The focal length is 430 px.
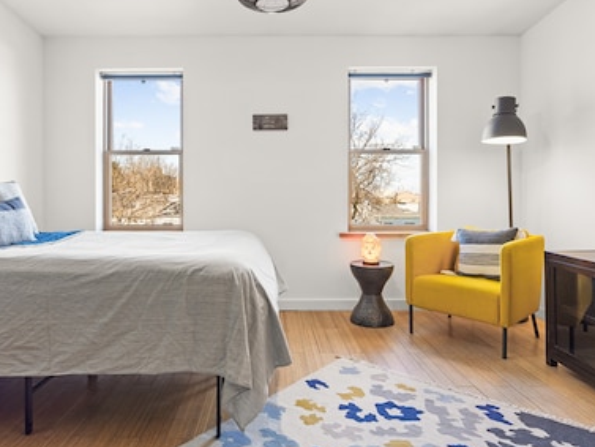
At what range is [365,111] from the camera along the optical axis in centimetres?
446

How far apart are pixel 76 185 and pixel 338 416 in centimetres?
338

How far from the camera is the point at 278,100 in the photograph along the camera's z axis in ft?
13.8

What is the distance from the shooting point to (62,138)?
13.3ft

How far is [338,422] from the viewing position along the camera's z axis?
6.54 ft

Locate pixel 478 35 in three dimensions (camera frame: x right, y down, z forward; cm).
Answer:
(174, -182, 438)

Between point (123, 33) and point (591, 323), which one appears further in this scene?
point (123, 33)

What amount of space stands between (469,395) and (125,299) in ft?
6.07

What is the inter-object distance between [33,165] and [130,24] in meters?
1.59

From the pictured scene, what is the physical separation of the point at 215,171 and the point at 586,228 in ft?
10.4

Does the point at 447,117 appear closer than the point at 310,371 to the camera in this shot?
No

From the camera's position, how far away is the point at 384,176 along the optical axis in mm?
4479

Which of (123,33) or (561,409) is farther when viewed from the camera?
(123,33)

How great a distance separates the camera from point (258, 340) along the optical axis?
5.70ft

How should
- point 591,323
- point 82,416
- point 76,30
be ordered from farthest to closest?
point 76,30 > point 591,323 > point 82,416

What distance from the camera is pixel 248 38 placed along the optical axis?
4194mm

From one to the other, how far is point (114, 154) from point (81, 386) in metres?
2.61

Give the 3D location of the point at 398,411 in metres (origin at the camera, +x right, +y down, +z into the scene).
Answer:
(0.49, 0.93, 2.12)

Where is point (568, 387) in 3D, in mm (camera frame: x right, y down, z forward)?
(1517, 932, 2509)

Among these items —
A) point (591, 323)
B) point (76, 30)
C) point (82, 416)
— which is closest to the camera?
point (82, 416)

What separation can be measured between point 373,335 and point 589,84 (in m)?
2.52

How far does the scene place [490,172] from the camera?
14.3 feet

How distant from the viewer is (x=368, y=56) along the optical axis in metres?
4.29
